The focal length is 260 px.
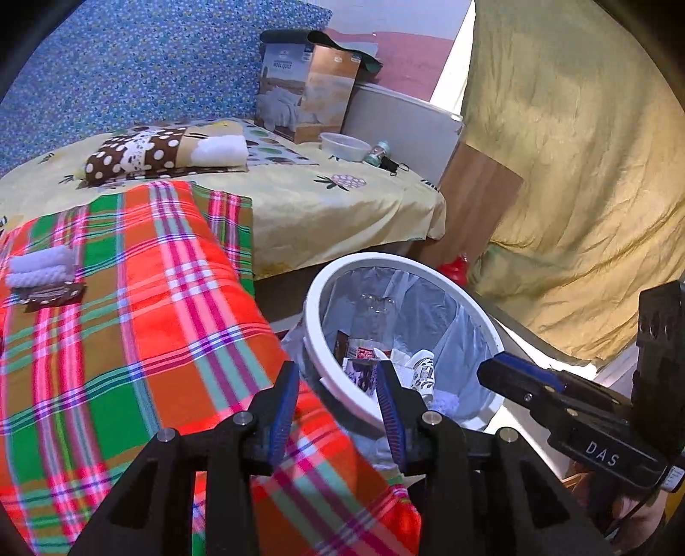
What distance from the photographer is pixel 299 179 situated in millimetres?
682

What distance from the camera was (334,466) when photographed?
0.144m

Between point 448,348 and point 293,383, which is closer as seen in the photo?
point 293,383

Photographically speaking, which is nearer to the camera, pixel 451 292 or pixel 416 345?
pixel 451 292

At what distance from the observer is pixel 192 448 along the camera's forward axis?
64 mm

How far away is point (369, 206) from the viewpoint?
2.376 feet

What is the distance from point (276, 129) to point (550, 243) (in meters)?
1.326

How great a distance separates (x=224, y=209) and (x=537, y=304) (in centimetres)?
114.7

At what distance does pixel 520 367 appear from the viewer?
13.1 cm

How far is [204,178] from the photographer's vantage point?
1.799 feet

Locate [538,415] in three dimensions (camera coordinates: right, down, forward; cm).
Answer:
(10.6, 6.1, 10.2)

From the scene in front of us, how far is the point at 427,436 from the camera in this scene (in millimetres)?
72

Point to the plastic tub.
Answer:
[345, 146]

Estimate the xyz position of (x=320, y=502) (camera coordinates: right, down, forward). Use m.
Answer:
(-0.012, 0.122, 0.125)

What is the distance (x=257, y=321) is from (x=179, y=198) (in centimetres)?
25.0

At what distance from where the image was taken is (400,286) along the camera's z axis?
0.369m

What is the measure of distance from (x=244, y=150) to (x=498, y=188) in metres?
0.879

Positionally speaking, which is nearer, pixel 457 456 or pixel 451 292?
pixel 457 456
